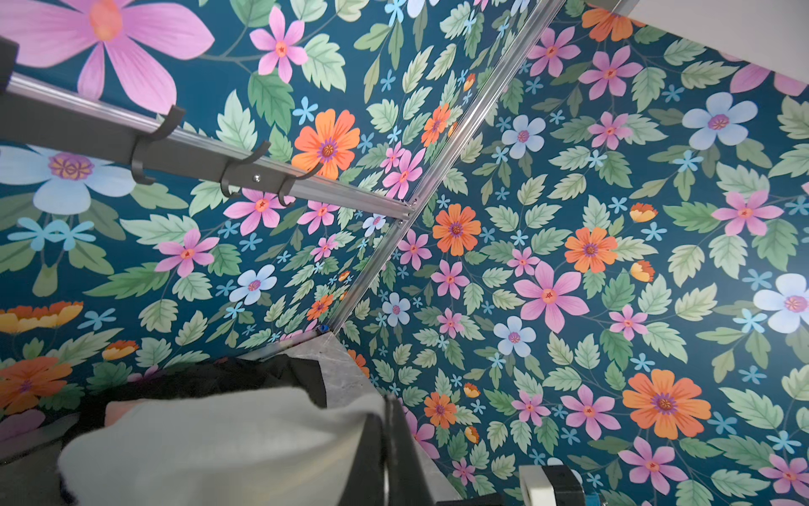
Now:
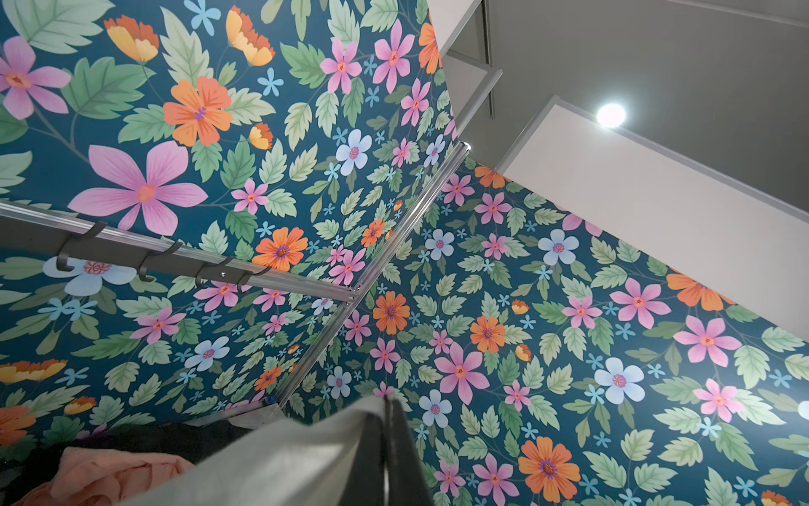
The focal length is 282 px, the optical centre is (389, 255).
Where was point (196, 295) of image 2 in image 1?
[227, 212]
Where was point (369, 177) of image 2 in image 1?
[443, 26]
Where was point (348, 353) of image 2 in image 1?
[405, 278]
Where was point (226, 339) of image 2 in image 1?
[272, 268]
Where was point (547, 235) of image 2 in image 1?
[701, 105]
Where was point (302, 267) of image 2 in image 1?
[353, 174]
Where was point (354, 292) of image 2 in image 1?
[409, 207]
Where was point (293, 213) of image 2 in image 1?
[342, 84]
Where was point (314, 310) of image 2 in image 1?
[365, 231]
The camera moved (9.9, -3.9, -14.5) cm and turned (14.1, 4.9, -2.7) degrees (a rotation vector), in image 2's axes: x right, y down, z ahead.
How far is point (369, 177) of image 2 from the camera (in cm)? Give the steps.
Match in image 1: (443, 26)
Lens distortion: small, but non-square pixels can throw off triangulation
Estimated depth ≈ 63.7 cm
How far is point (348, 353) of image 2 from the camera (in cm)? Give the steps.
Match in image 1: (405, 278)
Lens distortion: small
Without the rotation = (405, 278) rotated by (-14.1, -4.9, 2.7) degrees = (378, 351)
Parallax in x = 378 - 348 = 30 px
Pixels from centre = 378 - 389 = -11 px
Depth = (focal length · move right - pixels from centre · move ahead) / parallax = (282 · 9.9 - (-11) · (-14.5)) / 30 = (2791.8 - 159.5) / 30 = 2632.3 / 30 = 87.7 cm
